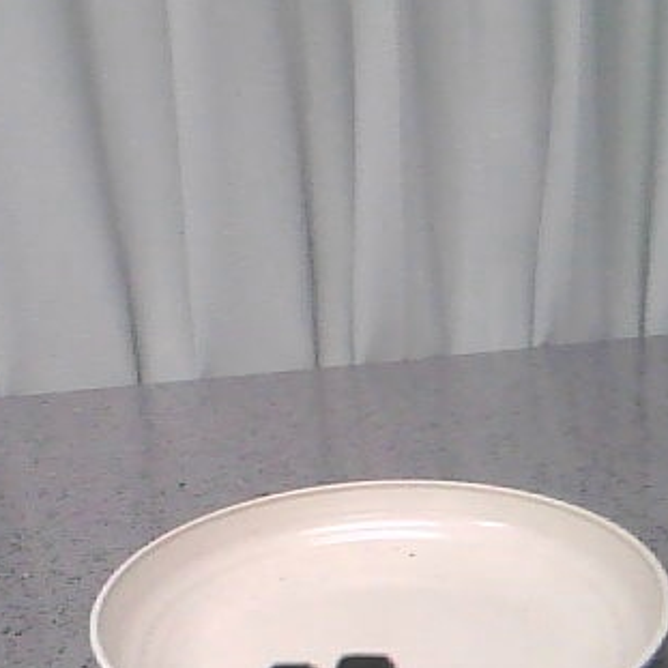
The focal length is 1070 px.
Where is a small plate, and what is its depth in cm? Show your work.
Pixel: (516, 611)
Edge pixels: (95, 607), (664, 636)
Size in the image = √((664 − 95)² + (636 − 607)²) = 570 px
True size ≈ 19.1 cm
Depth = focal length × true size ÷ size in the image = 1070 × 19.1 ÷ 570 = 35.9 cm
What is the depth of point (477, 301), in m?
0.782
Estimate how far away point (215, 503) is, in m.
0.537
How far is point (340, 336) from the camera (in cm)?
77.9
